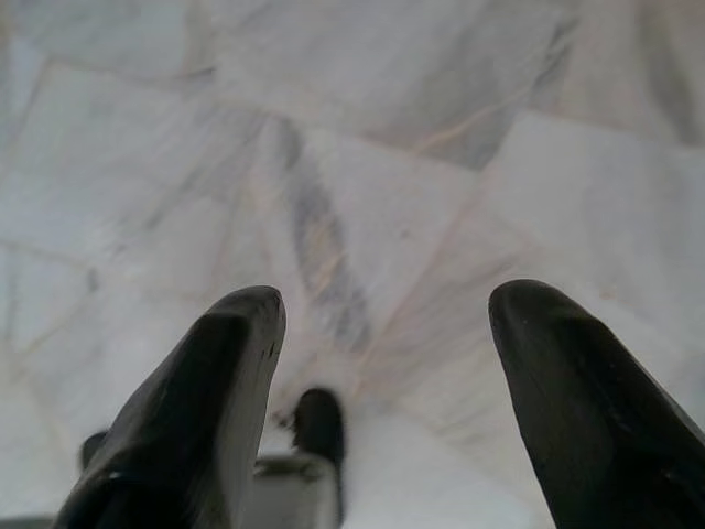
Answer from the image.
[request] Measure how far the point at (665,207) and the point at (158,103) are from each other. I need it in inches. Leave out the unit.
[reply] 37.5
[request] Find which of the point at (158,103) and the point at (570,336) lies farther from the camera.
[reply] point at (158,103)
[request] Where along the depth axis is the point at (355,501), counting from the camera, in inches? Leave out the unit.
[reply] 24.5
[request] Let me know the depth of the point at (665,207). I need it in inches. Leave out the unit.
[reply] 32.5
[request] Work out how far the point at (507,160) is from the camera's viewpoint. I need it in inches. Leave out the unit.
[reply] 28.8
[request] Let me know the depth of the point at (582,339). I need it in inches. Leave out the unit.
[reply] 2.8
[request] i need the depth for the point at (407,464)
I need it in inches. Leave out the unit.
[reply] 24.7
